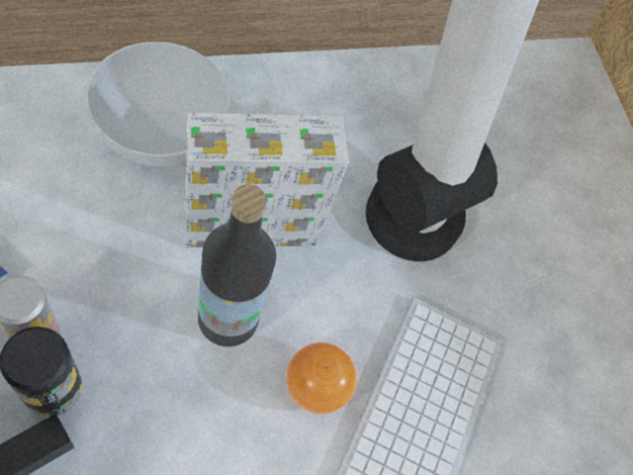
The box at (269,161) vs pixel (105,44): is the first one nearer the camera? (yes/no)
yes
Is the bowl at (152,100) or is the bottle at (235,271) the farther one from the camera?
the bowl
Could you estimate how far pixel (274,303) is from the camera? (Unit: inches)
about 36.1 inches
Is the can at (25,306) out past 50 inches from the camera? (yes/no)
no
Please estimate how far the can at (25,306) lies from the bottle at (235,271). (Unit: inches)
about 8.6 inches
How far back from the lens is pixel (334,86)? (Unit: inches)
about 42.9 inches
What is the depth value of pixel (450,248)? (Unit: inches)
about 39.0 inches
